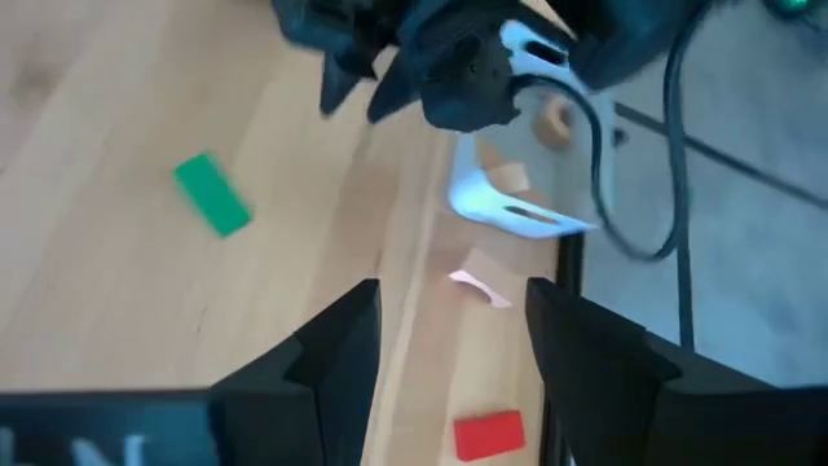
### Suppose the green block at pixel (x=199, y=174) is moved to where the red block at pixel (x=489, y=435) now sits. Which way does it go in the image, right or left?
Right.

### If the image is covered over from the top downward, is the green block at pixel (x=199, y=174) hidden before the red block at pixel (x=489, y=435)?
Yes.

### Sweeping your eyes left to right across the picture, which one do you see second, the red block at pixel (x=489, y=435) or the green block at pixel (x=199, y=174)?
The red block.

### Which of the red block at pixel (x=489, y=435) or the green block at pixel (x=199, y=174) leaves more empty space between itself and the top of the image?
The red block.

